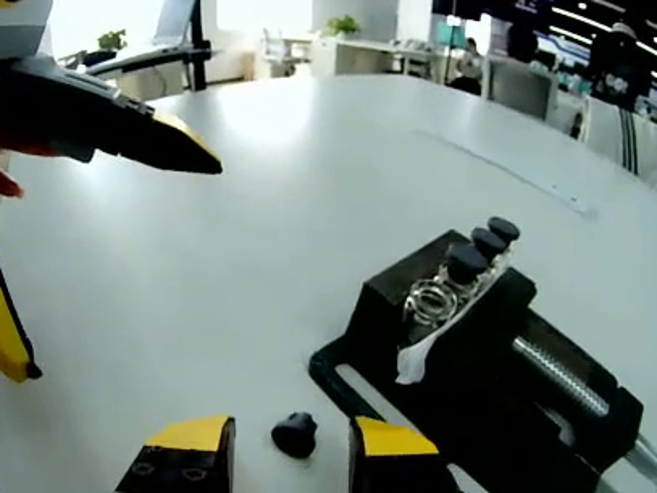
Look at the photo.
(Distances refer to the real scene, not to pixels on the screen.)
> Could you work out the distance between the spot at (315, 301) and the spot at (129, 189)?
8.9 in
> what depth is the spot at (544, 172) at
17.4 in
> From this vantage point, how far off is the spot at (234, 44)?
157.9 in
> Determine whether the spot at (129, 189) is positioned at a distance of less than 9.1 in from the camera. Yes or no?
no
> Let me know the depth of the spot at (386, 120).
20.9 in
